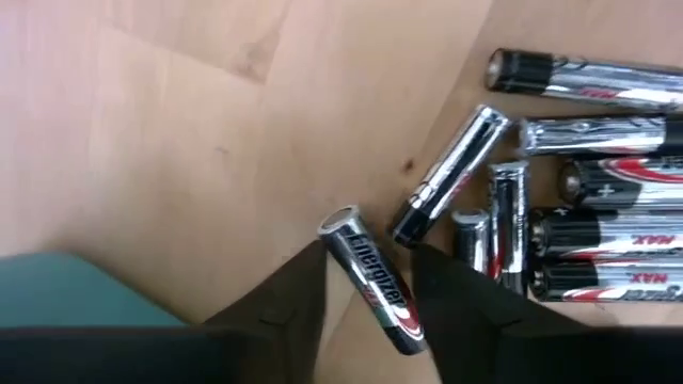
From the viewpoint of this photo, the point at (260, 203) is 4.2 in away.
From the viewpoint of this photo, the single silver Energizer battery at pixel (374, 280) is 3.7 in away.
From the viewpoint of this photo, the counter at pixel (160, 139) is 4.0 in away.
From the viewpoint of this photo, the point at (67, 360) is 1.4 in away.
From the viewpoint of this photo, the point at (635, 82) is 3.0 in away.
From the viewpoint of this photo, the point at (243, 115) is 3.8 in away.
